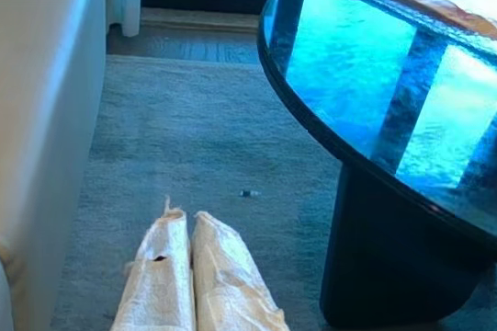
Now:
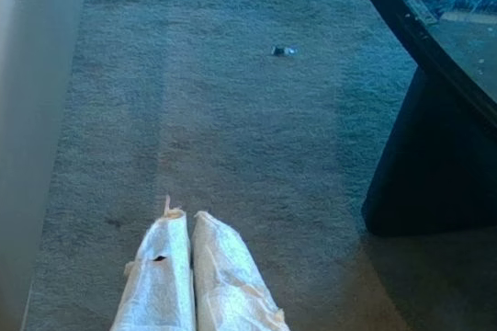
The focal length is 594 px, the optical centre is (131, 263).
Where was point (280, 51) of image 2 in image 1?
[247, 193]
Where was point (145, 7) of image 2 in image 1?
[137, 162]
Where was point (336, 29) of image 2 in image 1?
[291, 178]
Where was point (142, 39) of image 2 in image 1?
[135, 183]
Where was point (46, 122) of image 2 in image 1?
[64, 211]
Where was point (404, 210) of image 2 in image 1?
[352, 298]
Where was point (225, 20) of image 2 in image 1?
[202, 171]
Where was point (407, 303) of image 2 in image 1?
out of view
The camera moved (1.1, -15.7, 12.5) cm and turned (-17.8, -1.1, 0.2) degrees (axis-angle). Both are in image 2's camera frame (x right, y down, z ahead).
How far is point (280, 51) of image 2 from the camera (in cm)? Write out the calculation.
Match in image 1: (247, 193)
Lens distortion: small
With the camera's turn undone = (247, 193) rotated by (17.8, 1.1, -0.2) degrees = (270, -9)
Parallax in y = -9 - 51 = -60 px
Pixels from centre = -9 - 263 = -272 px
Depth = (focal length * move down - pixels from centre * move ahead) / parallax = (594 * (-15.7) - (-272) * 12.5) / (-60) = (-9325.8 - (-3400)) / (-60) = -5925.8 / (-60) = 98.8 cm
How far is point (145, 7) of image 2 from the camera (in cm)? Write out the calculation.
Match in image 1: (137, 162)
Lens distortion: small
With the camera's turn undone = (137, 162) rotated by (17.8, 1.1, -0.2) degrees = (149, -46)
Parallax in y = -46 - 7 = -53 px
Pixels from centre = -46 - 263 = -309 px
Depth = (focal length * move down - pixels from centre * move ahead) / parallax = (594 * (-15.7) - (-309) * 12.5) / (-53) = (-9325.8 - (-3862.5)) / (-53) = -5463.3 / (-53) = 103.1 cm
